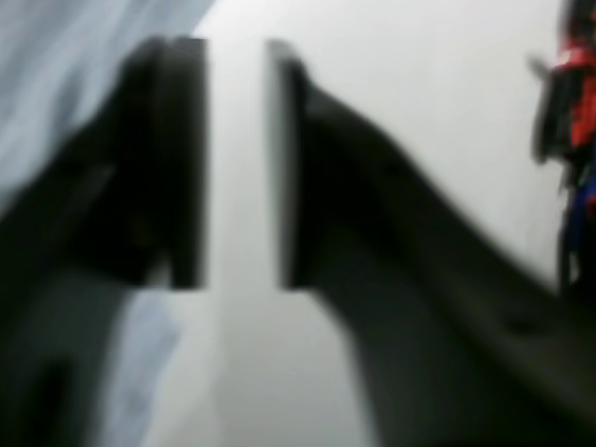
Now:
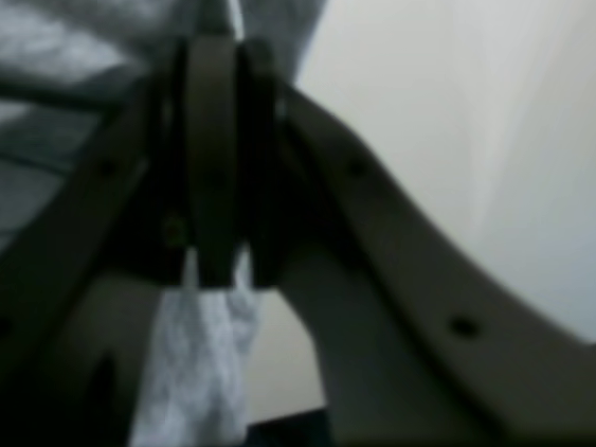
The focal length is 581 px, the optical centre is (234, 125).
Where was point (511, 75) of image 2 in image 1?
hidden
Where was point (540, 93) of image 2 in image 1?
hidden
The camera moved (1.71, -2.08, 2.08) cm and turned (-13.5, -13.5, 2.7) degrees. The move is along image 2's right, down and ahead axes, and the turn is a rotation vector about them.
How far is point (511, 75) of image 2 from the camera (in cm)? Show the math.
Same point in image 1: hidden, so can't triangulate
Estimated depth ≈ 27.0 cm
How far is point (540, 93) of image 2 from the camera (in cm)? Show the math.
Same point in image 1: hidden, so can't triangulate
Estimated depth ≈ 28.5 cm
